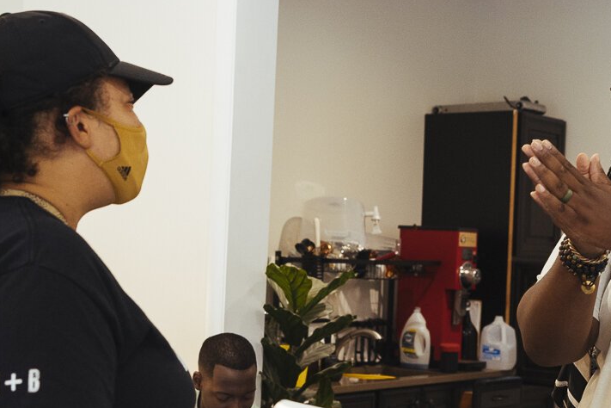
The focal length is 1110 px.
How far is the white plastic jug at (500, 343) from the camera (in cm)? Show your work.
Opposite edges: (498, 315), (498, 370)
Real span: about 29.1 cm
Span in pixels = 370 - 315 = 55 px
Distance from the camera = focal length * real span / span in pixels = 1110 * 29.1 / 55 = 587.3 cm
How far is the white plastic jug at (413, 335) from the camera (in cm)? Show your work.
Opposite edges: (417, 307), (414, 367)
Real span: about 29.8 cm
Span in pixels = sqrt((417 - 414)^2 + (367 - 307)^2) = 60 px
Distance from the camera = focal length * real span / span in pixels = 1110 * 29.8 / 60 = 551.3 cm
